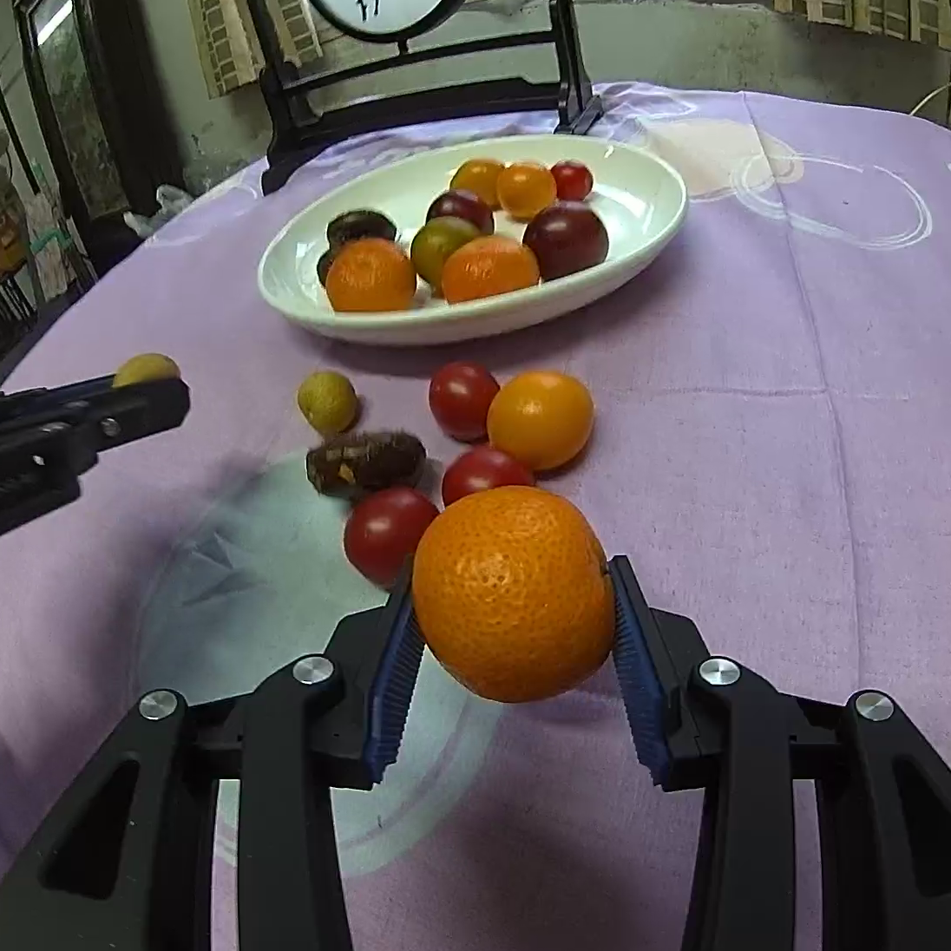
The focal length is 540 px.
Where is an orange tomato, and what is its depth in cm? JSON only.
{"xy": [539, 419], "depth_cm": 17.5}
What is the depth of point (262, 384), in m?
0.257
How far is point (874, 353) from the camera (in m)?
0.201
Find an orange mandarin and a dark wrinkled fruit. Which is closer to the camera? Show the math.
Orange mandarin: at (513, 593), depth: about 9.0 cm
Dark wrinkled fruit: at (365, 458), depth: about 16.4 cm
Depths: 9.0 < 16.4
Closer to the camera: orange mandarin
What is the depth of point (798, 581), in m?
0.145
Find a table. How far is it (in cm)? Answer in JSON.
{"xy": [906, 452], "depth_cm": 16.5}
